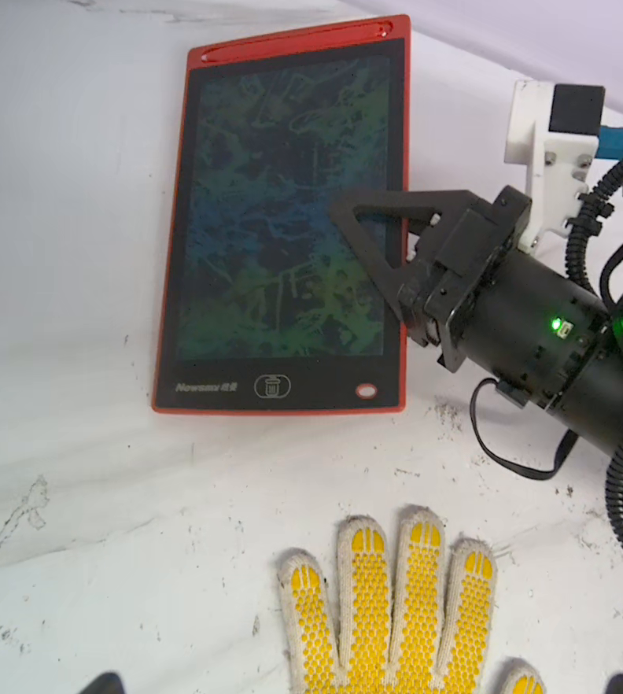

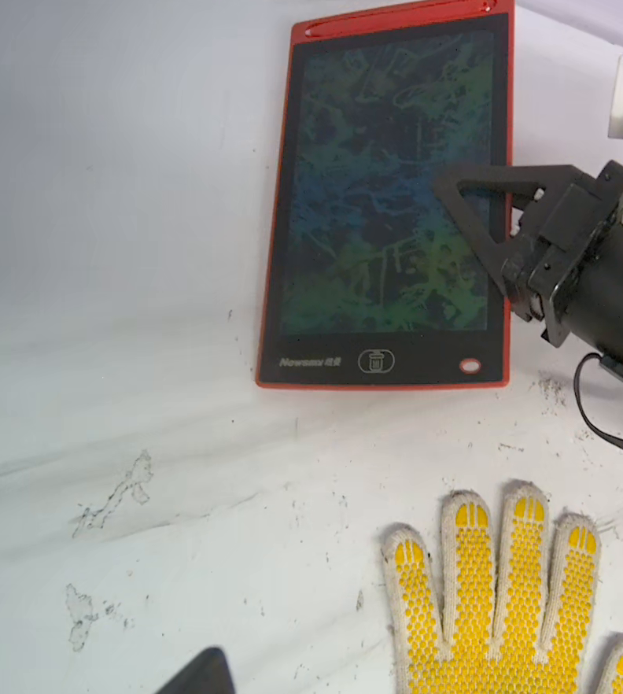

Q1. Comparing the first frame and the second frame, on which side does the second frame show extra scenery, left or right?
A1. Left.

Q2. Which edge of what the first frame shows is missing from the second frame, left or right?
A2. Right.

